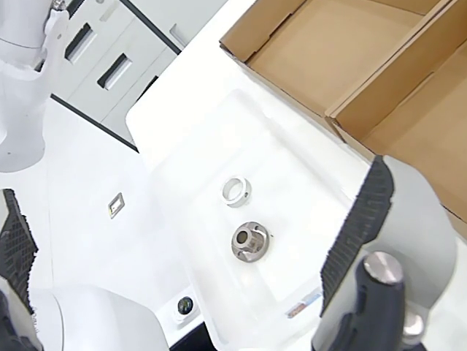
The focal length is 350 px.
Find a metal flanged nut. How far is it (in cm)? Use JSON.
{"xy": [251, 238], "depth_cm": 46.3}
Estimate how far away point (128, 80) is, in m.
1.120
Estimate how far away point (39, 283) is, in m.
2.355
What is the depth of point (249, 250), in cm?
46.4
